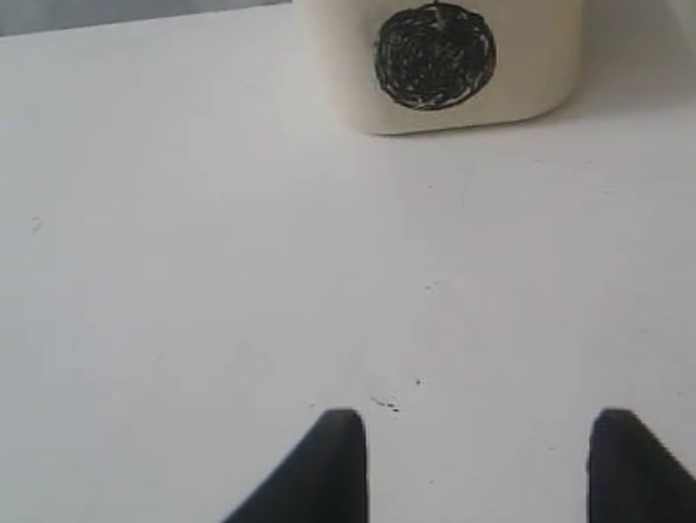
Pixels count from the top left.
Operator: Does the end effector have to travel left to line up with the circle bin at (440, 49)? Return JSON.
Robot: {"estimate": true}
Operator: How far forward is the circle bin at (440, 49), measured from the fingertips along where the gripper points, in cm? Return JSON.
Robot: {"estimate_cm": 36.4}
